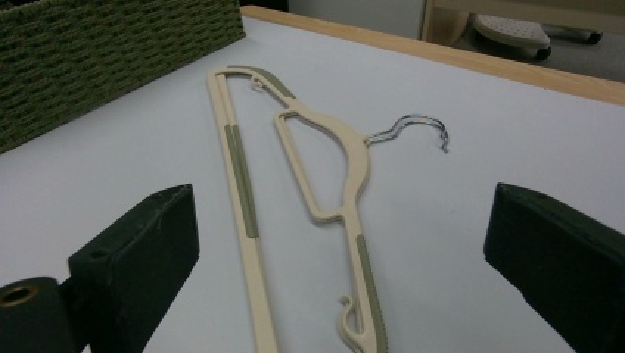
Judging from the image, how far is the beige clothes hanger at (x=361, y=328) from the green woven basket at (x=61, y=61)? roughly 408 millimeters
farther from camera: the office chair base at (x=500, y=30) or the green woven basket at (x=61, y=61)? The office chair base lies farther out.
